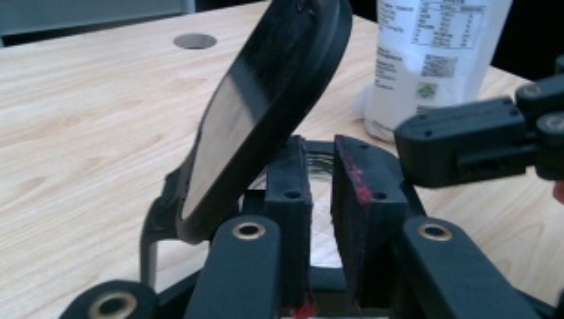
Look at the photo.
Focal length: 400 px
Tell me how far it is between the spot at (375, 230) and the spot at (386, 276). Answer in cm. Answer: 1 centimetre.
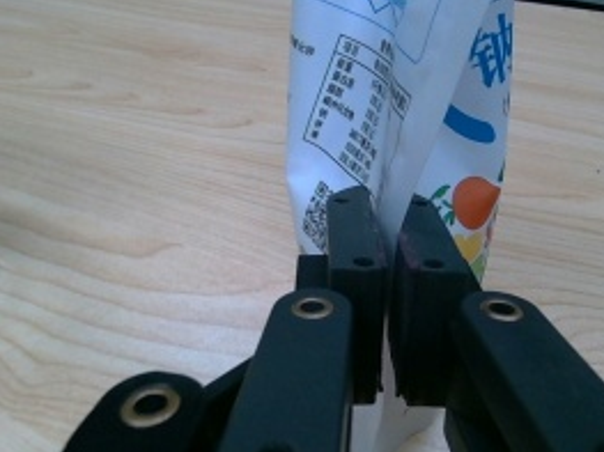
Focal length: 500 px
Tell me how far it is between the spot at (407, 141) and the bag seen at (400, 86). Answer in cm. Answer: 1 centimetre.
